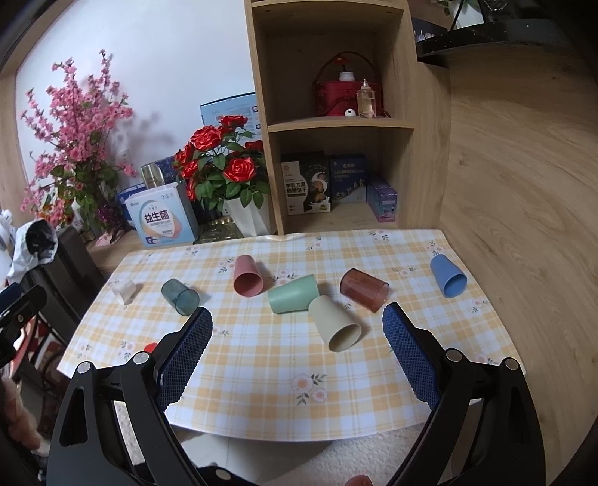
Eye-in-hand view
**Quick question, how long is the green cup @ (x=293, y=296)?
[A] 10.4 centimeters [B] 17.8 centimeters**
[A]

**Set the gripper width for the green cup @ (x=293, y=296): how wide is it?
[A] 3.5 centimeters [B] 6.4 centimeters**
[B]

**Work out how far the brown translucent cup @ (x=368, y=291) is from the green cup @ (x=293, y=296).
[A] 15.4 centimeters [B] 28.2 centimeters [C] 4.6 centimeters [D] 8.5 centimeters**
[A]

